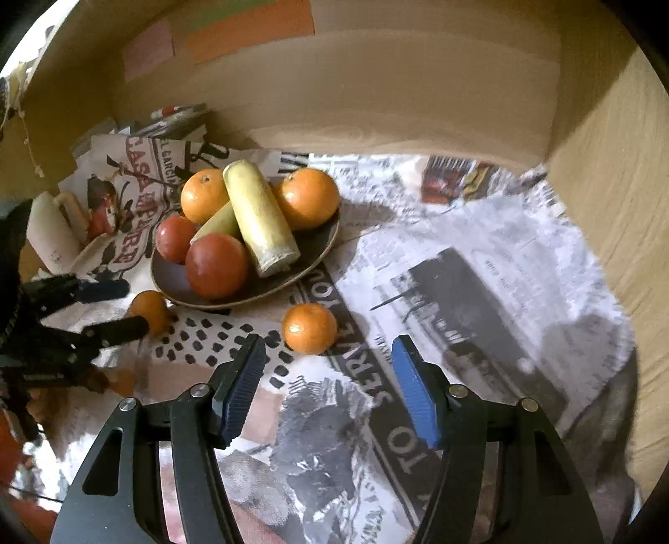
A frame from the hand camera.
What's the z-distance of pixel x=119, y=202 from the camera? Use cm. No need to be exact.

about 31 cm

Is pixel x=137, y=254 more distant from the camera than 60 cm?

no

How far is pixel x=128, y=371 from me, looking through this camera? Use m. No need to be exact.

about 0.15 m

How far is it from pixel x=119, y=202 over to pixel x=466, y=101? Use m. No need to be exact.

about 0.52 m

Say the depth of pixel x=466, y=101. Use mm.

about 228 mm

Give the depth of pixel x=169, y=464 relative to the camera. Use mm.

about 107 mm

